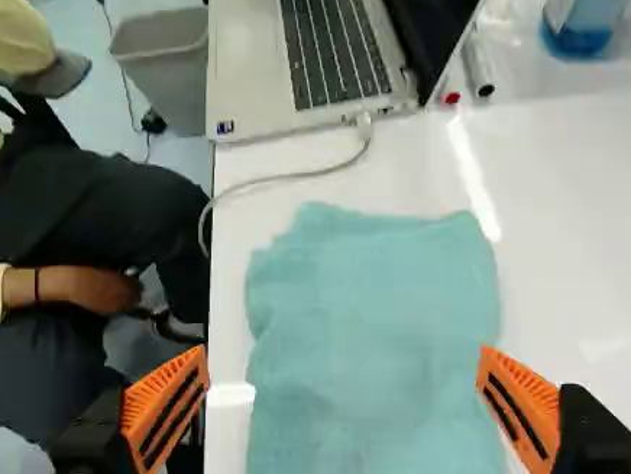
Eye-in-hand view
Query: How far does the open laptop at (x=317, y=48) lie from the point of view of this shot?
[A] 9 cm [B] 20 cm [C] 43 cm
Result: C
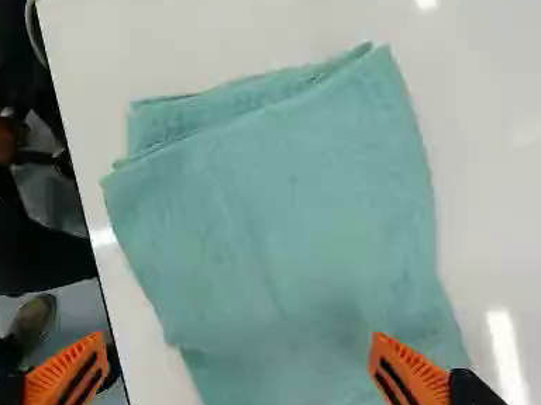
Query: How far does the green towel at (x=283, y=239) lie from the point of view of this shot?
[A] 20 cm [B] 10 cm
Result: A
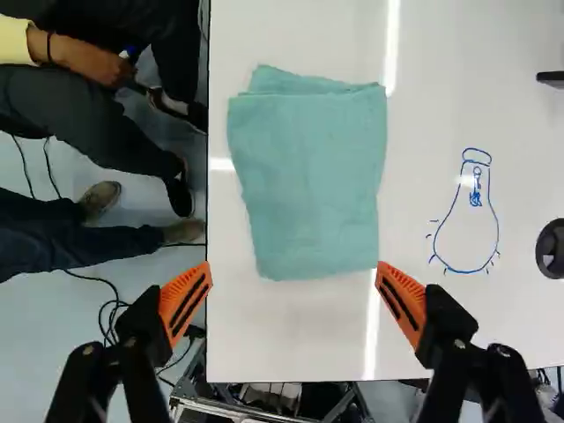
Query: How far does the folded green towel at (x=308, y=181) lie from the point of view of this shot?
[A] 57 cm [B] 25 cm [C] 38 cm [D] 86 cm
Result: B
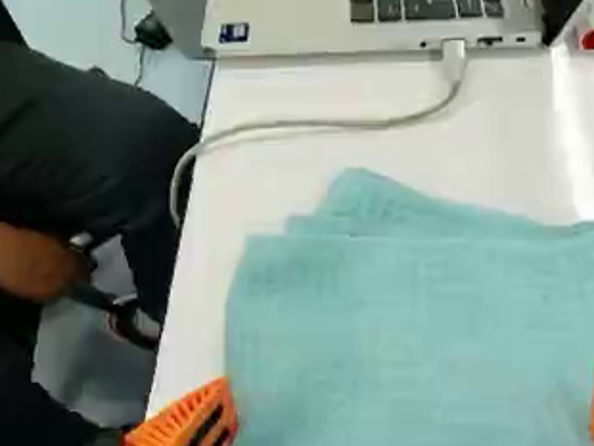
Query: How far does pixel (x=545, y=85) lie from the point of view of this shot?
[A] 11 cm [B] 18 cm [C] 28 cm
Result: C
